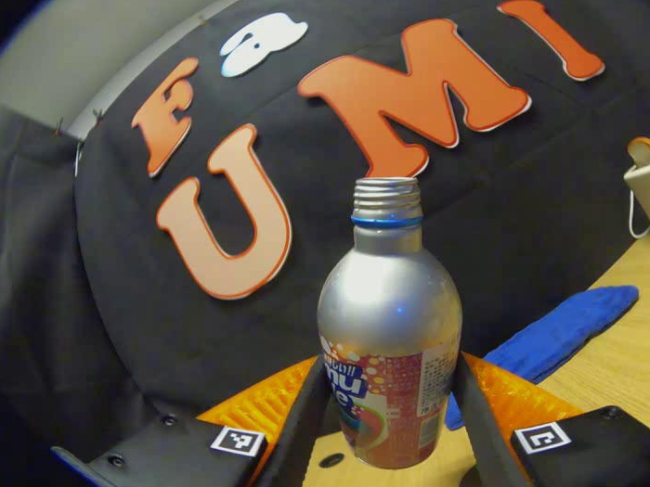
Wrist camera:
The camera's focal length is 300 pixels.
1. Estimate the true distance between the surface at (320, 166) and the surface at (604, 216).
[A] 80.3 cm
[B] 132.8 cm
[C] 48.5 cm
C
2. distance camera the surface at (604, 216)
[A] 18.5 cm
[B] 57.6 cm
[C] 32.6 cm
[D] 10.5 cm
C
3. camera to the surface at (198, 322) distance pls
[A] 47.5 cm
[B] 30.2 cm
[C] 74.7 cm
A
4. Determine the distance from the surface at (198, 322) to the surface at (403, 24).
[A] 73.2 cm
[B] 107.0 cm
A
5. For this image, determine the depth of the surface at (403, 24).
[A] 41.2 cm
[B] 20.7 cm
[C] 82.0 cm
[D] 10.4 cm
A
